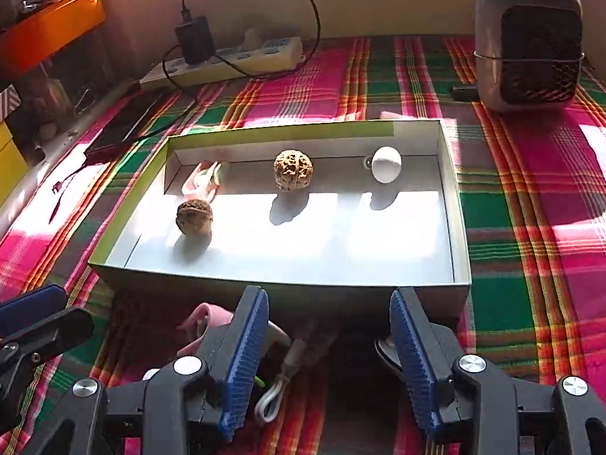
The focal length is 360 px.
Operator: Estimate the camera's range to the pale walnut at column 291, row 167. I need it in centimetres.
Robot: 26 cm
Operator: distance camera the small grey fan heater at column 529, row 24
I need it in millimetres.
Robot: 248 mm
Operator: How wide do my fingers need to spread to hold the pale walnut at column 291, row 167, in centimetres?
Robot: 3 cm
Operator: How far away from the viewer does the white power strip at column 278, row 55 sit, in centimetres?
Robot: 44 cm
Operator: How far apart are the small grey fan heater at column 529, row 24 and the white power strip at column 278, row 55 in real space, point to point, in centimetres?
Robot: 32 cm
